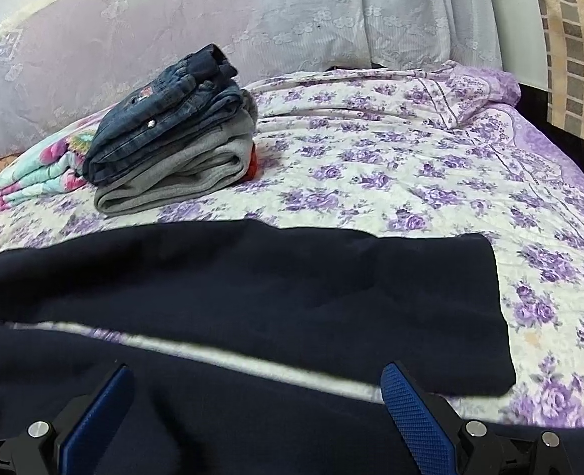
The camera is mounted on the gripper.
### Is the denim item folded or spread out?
Folded

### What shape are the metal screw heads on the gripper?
Round

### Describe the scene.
Dark fabric is laid out across a bed with a white and purple floral cover. Behind it on the left is a small stack of cloth items, including blue denim and something grey, next to a colourful patterned fabric. Two blue gripper fingers reach in from the bottom edge.

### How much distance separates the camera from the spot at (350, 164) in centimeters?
43.1 cm

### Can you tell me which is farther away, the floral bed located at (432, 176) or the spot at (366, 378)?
the floral bed located at (432, 176)

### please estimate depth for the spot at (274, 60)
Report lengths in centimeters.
73.1 cm

